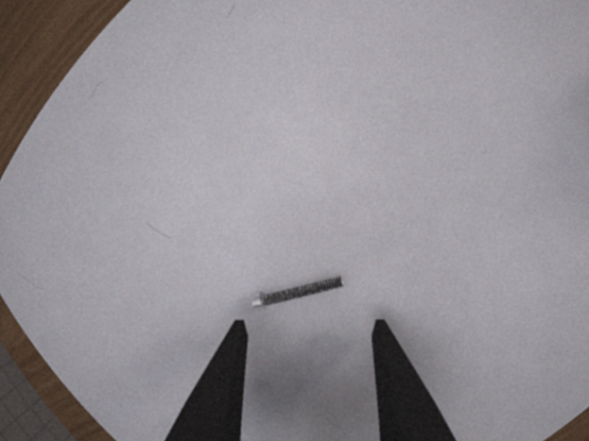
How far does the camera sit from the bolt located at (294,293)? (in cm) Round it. 14
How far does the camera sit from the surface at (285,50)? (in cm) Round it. 12
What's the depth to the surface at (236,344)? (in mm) 117
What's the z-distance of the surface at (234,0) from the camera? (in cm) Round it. 12
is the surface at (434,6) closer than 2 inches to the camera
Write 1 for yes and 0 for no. 0
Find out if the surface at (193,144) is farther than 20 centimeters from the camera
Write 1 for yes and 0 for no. 0
